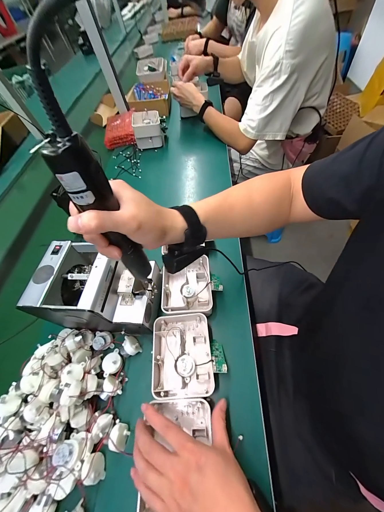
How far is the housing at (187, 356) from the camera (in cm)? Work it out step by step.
Endpoints: (184, 314), (184, 398)
True size ≈ 15.3 cm
Size in the image = 398 - 314 = 84 px
Focal length ≈ 200 px
Distance from the camera = focal length · true size / size in the image = 200 · 15.3 / 84 = 36.4 cm
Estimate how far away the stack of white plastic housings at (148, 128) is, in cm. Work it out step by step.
Endpoints: (148, 110), (148, 149)
True size ≈ 14.7 cm
Size in the image = 149 - 110 = 39 px
Distance from the camera = focal length · true size / size in the image = 200 · 14.7 / 39 = 75.4 cm
